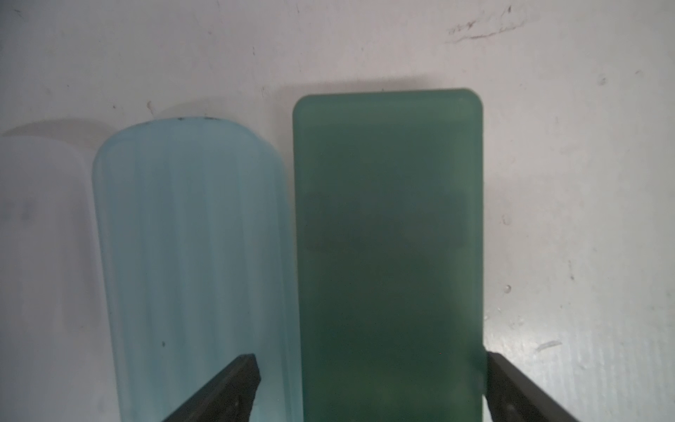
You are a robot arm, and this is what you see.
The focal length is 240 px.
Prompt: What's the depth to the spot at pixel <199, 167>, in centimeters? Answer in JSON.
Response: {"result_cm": 10.4}

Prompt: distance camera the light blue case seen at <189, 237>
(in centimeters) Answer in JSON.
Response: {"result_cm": 10.6}

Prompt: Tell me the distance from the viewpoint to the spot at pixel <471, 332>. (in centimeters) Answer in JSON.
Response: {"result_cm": 8.3}

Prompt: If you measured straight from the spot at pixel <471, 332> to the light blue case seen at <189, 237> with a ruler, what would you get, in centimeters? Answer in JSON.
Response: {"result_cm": 12.0}

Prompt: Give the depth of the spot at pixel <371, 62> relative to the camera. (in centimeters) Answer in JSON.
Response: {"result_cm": 10.7}

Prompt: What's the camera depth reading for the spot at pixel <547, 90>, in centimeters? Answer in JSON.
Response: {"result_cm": 10.4}

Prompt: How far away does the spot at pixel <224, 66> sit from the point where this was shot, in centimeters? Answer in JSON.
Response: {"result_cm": 11.1}

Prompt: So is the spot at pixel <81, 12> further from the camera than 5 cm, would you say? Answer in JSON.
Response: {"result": true}

